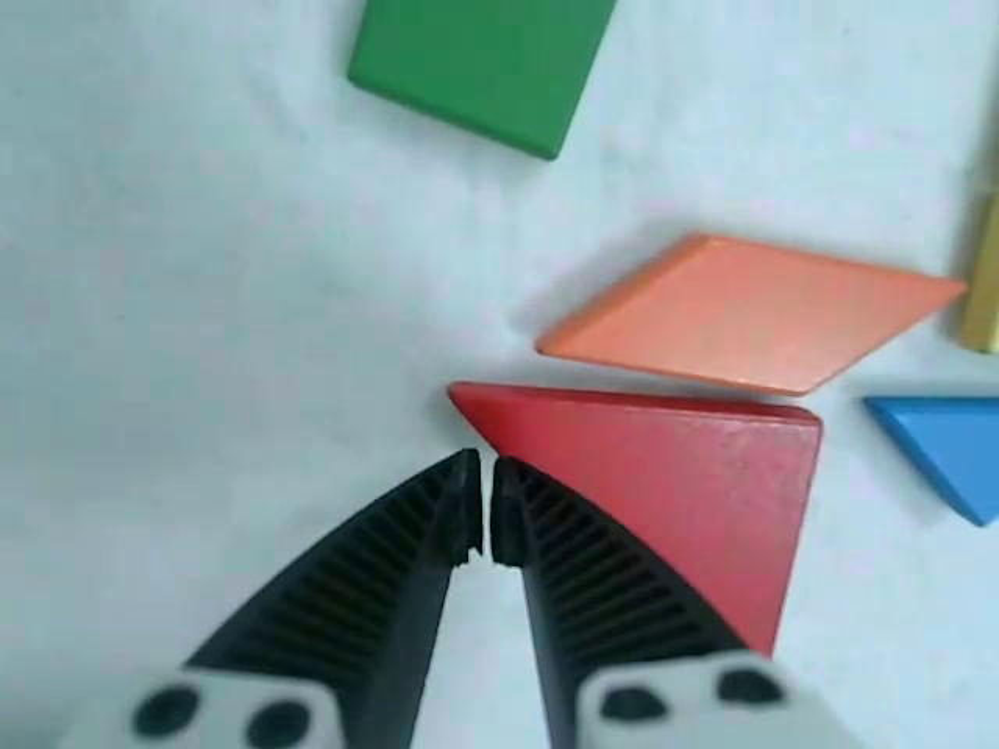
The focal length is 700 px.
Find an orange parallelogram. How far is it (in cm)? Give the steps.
Pixel: (750, 312)
Edges: (739, 386), (763, 244)
Apparent span = sqrt((763 - 739)**2 + (386 - 244)**2) = 144 px
Physical span ~ 2.7 cm
Depth = focal length * physical span / apparent span = 700 * 2.7 / 144 = 13.1 cm
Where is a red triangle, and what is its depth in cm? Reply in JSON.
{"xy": [671, 476], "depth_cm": 13.8}
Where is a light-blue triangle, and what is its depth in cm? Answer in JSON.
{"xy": [945, 445], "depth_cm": 14.0}
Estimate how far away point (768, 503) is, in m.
0.141
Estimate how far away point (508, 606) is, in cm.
14.6
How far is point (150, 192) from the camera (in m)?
0.121
